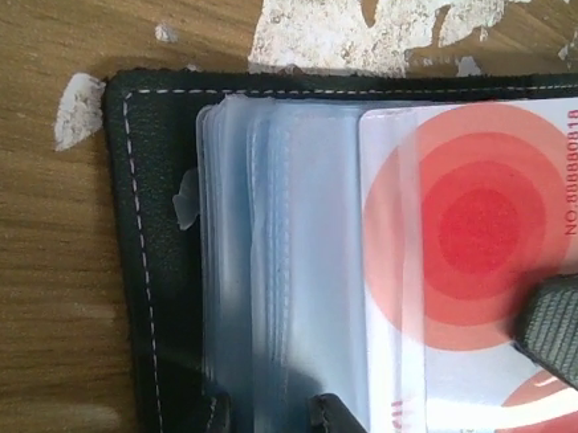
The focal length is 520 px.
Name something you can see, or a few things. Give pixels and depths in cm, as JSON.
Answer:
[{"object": "red-and-white credit card", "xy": [477, 239], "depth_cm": 10.8}, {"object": "black cover", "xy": [139, 252], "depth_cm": 8.3}]

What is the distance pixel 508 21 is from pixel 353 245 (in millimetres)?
89

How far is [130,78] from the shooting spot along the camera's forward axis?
8.0 centimetres

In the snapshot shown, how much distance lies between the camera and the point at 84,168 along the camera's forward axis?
0.080 metres

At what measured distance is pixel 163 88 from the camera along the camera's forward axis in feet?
0.271

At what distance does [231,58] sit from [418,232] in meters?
0.047

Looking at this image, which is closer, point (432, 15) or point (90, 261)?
point (90, 261)

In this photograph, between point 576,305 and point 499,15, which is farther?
point 499,15

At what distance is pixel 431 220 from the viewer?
0.102 m

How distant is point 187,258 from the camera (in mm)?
86

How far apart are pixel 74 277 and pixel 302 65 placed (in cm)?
5.8

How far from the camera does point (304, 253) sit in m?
0.086

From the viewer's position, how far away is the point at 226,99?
8.1cm

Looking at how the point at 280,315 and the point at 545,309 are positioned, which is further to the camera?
the point at 545,309

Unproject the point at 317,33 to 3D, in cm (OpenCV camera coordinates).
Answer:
(0.5, -3.6, 10.4)

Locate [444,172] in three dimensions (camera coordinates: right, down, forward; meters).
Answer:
(0.030, -0.008, 0.102)

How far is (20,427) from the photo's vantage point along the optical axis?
0.078 metres

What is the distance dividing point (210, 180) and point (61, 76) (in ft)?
0.088
